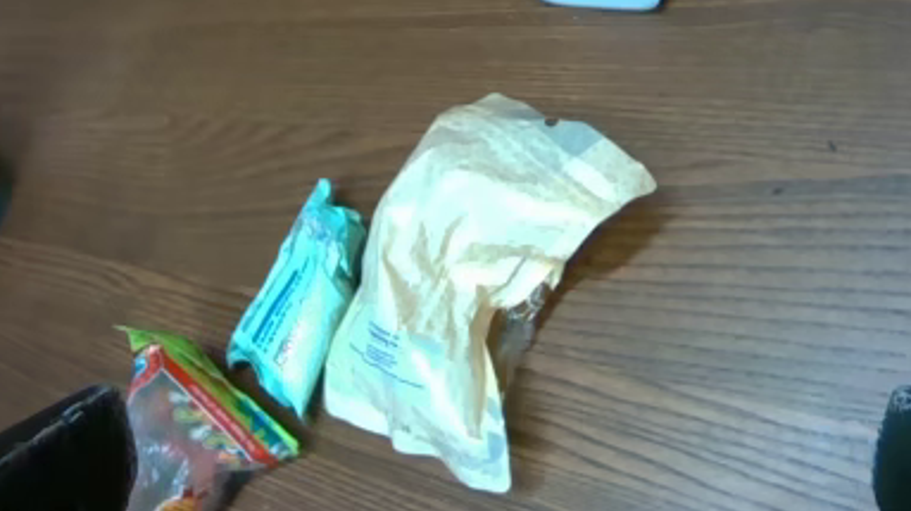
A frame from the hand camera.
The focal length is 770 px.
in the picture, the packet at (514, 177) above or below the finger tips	above
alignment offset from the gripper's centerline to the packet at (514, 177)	1 centimetre to the right, 11 centimetres down
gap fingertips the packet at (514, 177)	31 centimetres
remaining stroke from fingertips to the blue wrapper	29 centimetres
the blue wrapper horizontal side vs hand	left
